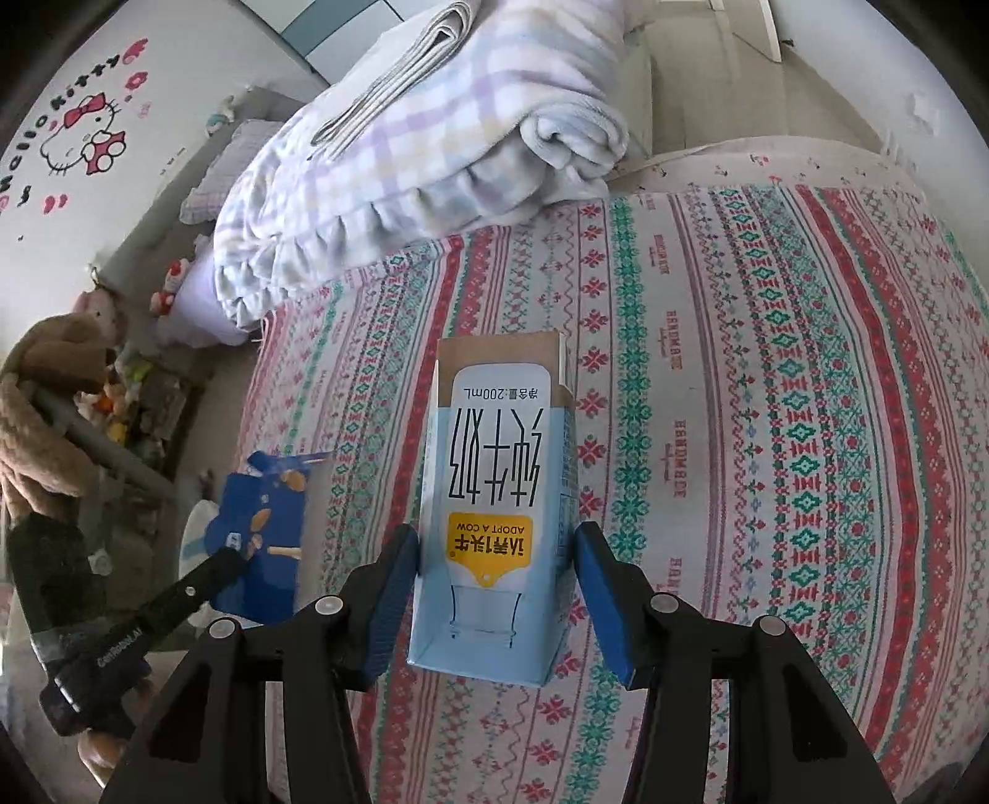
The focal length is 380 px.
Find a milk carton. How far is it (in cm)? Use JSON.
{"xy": [497, 495], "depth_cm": 12.1}
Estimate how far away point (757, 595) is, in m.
0.136
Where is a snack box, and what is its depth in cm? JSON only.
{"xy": [266, 531], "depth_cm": 18.8}
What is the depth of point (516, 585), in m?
0.110
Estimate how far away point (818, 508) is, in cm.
13.3
